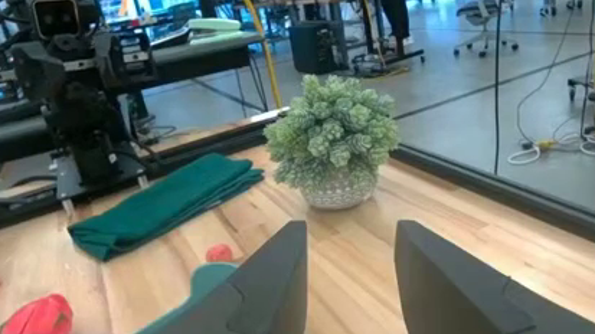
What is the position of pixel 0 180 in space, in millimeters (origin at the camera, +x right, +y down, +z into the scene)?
(-563, 25, 902)

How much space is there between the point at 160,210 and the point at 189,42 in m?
0.59

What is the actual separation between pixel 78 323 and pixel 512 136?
108.89 inches

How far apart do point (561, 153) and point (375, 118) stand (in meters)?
2.33

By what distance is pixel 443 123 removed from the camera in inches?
124.20

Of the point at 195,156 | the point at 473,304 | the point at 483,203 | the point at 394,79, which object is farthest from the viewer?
the point at 394,79

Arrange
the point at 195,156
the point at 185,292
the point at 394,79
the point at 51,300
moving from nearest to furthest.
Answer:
1. the point at 51,300
2. the point at 185,292
3. the point at 195,156
4. the point at 394,79

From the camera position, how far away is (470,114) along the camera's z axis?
3209 mm

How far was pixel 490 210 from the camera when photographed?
0.47 meters

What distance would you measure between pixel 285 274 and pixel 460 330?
0.094 feet

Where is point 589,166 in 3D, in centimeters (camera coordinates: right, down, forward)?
(143.5, -0.4, 222.4)

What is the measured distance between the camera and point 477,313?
6.5 cm

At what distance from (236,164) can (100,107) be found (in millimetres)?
210

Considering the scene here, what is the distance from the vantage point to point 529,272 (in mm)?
376

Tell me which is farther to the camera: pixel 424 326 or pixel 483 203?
pixel 483 203

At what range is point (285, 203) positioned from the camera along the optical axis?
0.57 meters

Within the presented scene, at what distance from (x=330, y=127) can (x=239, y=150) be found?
34.3 centimetres

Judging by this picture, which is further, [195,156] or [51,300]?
[195,156]

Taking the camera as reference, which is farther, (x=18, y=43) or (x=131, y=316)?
(x=18, y=43)

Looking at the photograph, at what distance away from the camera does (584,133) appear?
2.52 m

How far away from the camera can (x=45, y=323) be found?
14.62 inches

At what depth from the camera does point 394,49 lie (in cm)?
495.6

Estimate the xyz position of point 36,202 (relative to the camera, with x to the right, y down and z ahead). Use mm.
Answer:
(-369, 50, 673)
